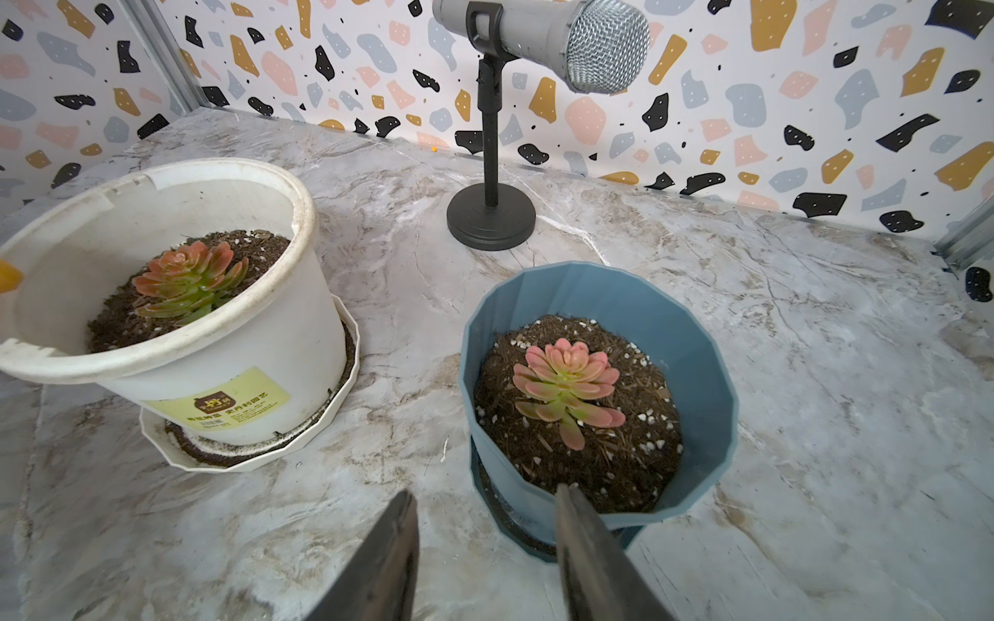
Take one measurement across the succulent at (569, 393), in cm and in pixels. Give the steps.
True size ≈ 5.2 cm
Edge pixels: (548, 422), (599, 352)
Apparent size = sqrt((599 - 548)^2 + (422 - 352)^2) = 87 px
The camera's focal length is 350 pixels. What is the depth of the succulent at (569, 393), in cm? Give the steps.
Depth = focal length * true size / apparent size = 350 * 5.2 / 87 = 20.9 cm
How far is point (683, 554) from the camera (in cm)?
23.6
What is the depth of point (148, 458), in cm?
26.6
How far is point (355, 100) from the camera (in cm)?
55.7
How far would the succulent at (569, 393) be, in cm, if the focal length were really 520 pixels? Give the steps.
Depth = focal length * true size / apparent size = 520 * 5.2 / 87 = 31.1 cm
